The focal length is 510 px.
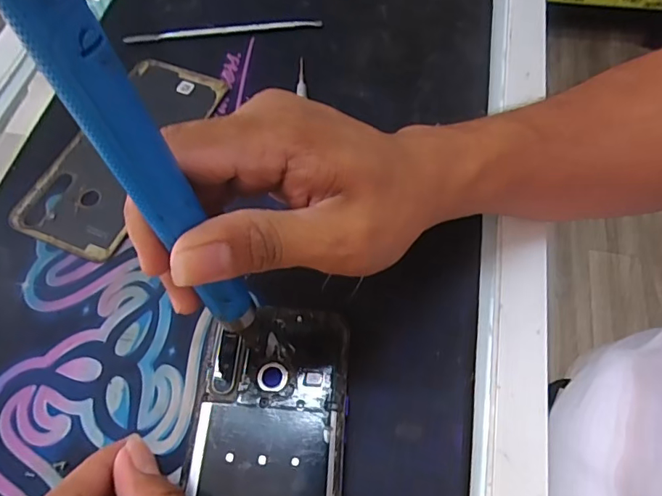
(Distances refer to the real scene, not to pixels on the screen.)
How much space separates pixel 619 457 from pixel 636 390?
0.119ft

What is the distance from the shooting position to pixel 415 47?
1.222 feet

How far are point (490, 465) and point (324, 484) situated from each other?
7.9 centimetres

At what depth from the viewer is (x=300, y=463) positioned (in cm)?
23.1

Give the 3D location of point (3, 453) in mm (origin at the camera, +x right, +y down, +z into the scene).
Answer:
(-156, 98, 244)

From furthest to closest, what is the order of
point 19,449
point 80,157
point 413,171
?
point 80,157 → point 19,449 → point 413,171

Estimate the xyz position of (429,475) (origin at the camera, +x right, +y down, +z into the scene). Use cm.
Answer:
(4.5, 10.5, 23.5)

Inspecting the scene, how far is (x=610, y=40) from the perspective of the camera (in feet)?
5.996

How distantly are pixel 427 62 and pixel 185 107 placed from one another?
0.571ft

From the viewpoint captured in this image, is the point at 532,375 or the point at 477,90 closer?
the point at 532,375

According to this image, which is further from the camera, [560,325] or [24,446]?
[560,325]

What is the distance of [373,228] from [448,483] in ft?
0.419

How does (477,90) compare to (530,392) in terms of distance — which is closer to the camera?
(530,392)

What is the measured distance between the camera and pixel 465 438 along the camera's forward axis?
24.5cm

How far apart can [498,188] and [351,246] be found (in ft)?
0.326

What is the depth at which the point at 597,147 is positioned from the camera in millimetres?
265

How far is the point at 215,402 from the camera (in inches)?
9.65

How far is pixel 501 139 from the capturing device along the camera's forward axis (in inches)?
9.57

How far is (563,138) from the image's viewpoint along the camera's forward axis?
0.255 meters

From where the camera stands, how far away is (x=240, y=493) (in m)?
0.226

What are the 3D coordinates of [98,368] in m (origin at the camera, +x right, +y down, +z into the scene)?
(-0.120, 0.062, 0.263)

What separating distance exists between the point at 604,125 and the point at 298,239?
7.29 inches

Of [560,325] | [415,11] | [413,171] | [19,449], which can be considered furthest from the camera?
[560,325]
